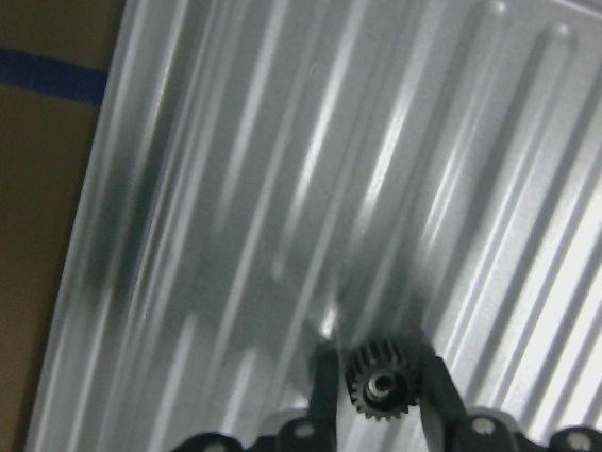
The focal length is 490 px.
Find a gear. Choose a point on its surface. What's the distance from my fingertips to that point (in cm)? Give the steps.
Where the fingertips would meet: pixel (379, 388), depth ≈ 16.0 cm
Gear: pixel (381, 379), depth ≈ 14.8 cm
Ahead = object depth − fingertip depth = 14.8 − 16.0 = -1.2 cm
Right of the fingertips ≈ 0.0 cm
Down from the fingertips ≈ -0.7 cm
Total distance = √(ahead² + right² + down²) = √((-1.2)² + 0.0² + (-0.7)²) = 1.4 cm
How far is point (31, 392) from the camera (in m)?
0.15
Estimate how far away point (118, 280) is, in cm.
14.5
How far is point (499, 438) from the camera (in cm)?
10.9
